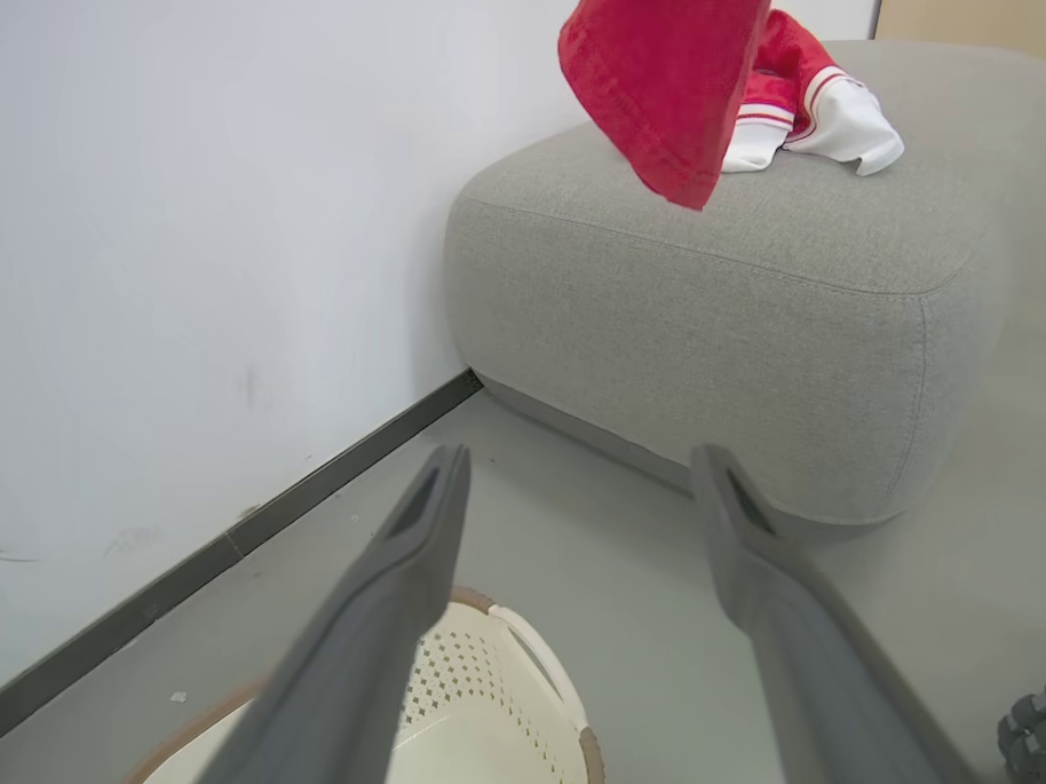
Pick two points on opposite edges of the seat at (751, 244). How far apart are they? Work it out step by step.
Actual size ~ 50.4 cm
Opposite edges: (481, 173), (1006, 312)
Size in the image = sqrt((1006 - 481)**2 + (312 - 173)**2) = 543 px
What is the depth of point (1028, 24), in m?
1.405
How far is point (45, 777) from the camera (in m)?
0.449
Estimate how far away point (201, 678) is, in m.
0.517
